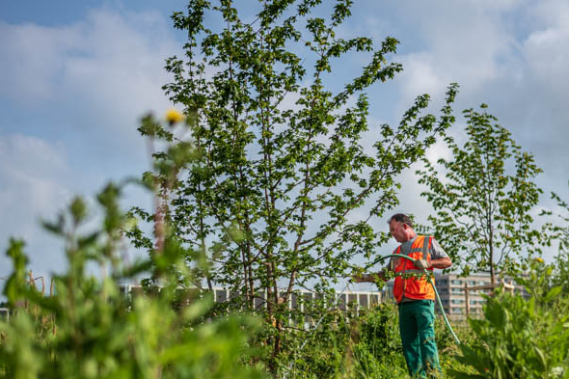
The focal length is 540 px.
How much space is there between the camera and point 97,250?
1707 millimetres

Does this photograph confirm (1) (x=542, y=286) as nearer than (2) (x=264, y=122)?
Yes

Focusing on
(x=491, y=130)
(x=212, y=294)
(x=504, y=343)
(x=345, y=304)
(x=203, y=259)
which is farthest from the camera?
(x=491, y=130)

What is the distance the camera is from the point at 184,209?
4913 millimetres

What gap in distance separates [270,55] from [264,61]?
0.07 m

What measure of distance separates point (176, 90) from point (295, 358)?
8.79ft

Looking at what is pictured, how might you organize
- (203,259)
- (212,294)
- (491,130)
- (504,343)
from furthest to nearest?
(491,130)
(212,294)
(504,343)
(203,259)

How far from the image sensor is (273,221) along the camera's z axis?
4.82 m

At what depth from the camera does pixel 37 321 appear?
15.2 ft

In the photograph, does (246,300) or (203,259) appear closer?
(203,259)

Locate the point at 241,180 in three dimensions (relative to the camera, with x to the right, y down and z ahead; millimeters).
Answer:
(-366, -69, 4864)

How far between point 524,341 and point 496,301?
29 centimetres

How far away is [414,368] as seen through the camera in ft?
18.0

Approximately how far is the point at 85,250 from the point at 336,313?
3.65 metres

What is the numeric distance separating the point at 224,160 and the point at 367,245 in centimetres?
156

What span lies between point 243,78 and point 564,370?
3.61 metres

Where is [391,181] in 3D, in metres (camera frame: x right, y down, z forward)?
(1.05, -0.07, 5.22)

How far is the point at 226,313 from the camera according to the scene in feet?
14.9

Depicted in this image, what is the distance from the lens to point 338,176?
5.09 metres

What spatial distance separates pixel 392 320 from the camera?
6.95 m

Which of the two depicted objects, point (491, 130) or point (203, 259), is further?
point (491, 130)

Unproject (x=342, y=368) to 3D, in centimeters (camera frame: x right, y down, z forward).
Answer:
(53, 163, 477)

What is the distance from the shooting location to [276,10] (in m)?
5.25
